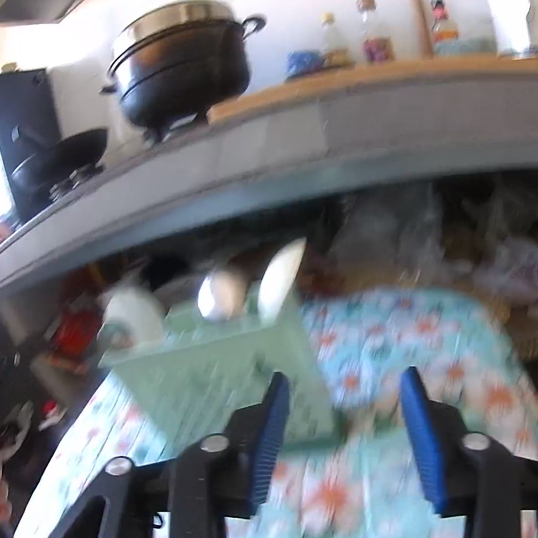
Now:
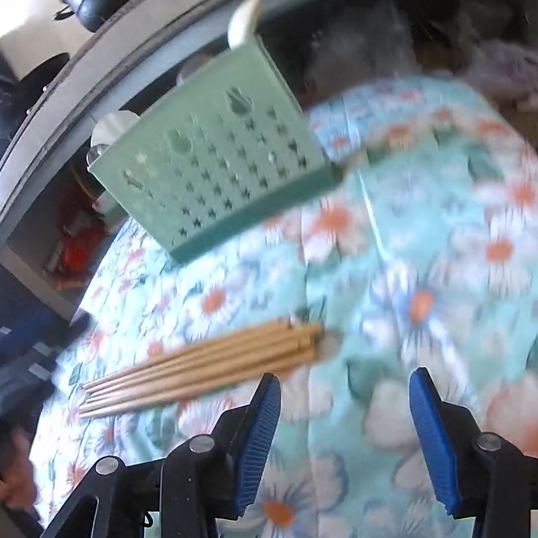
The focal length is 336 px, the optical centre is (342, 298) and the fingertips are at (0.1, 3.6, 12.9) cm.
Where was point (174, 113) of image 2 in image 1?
[197, 354]
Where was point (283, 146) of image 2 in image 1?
[297, 411]
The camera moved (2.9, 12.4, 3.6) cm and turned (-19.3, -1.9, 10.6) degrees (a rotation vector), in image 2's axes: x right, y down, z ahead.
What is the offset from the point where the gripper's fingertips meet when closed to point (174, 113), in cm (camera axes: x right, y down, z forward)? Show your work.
Same point in image 1: (197, 354)
Lens distortion: too large to triangulate
Depth by eye ≈ 20.5 cm
Right of the camera ≈ -12.8 cm
Down from the camera ≈ -14.1 cm
From the fingertips = (right, down, depth) - fingertips = (-12.8, -14.1, 20.5) - (0.1, 3.6, 12.9) = (-12.9, -17.7, 7.6) cm
Between the fingers? no
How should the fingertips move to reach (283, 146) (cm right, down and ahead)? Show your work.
Same point in image 1: (297, 411)
Lens distortion: too large to triangulate
Depth by eye ≈ 24.2 cm
Right of the camera ≈ -4.6 cm
Down from the camera ≈ -11.9 cm
From the fingertips = (right, down, depth) - fingertips = (-4.6, -11.9, 24.2) - (0.1, 3.6, 12.9) = (-4.7, -15.5, 11.3) cm
Between the fingers? no
